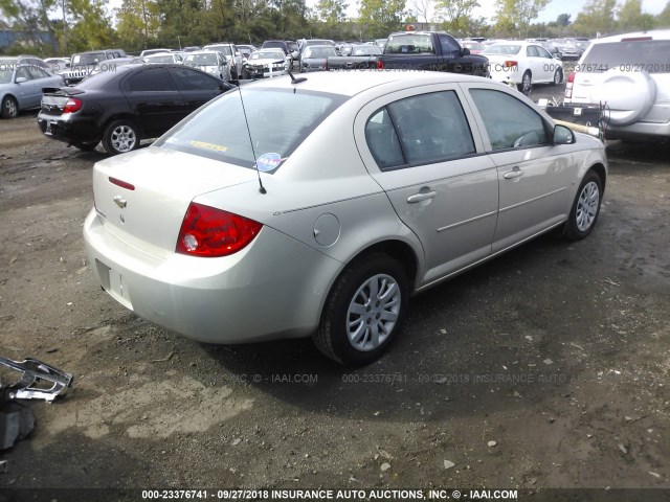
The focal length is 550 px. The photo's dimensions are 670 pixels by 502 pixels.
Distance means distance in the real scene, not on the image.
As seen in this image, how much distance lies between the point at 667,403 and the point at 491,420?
995 millimetres

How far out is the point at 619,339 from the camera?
362 centimetres

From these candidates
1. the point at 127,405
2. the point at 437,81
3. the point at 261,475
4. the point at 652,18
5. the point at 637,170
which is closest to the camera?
the point at 261,475

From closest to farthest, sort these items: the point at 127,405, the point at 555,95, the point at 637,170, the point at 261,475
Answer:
the point at 261,475, the point at 127,405, the point at 637,170, the point at 555,95

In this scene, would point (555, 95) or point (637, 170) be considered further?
point (555, 95)

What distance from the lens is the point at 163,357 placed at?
349 centimetres

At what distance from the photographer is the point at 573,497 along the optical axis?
2408 millimetres

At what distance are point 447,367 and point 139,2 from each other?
46.5m

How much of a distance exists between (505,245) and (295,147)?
2.01m

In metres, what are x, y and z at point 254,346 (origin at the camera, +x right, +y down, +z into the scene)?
(-0.52, 0.63, 3.59)

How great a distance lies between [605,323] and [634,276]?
1006 mm

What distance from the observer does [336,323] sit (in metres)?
3.05

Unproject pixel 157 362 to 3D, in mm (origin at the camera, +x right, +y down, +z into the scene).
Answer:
(-1109, 697, 3432)

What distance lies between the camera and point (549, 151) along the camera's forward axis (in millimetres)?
4430

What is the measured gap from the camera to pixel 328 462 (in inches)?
103

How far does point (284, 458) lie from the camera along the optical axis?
2652mm

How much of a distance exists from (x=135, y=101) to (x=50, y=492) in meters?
8.16

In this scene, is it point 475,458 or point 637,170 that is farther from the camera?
point 637,170

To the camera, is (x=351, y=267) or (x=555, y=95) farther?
(x=555, y=95)

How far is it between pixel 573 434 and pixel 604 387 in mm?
516

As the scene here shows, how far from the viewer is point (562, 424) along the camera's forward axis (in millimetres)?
2846

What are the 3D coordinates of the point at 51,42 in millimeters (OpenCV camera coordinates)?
(-20910, -15422, 40562)

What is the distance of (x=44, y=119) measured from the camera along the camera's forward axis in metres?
9.49
